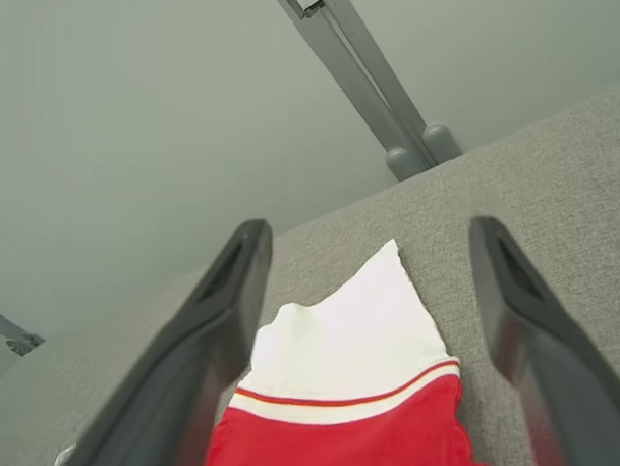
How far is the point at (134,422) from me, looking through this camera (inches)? Around 2.7in
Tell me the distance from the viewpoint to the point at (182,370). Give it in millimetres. Around 75mm
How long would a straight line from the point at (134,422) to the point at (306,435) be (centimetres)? Around 22.7cm
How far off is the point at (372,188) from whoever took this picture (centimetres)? Around 72.3cm
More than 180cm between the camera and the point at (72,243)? Nope
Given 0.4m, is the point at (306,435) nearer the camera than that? Yep
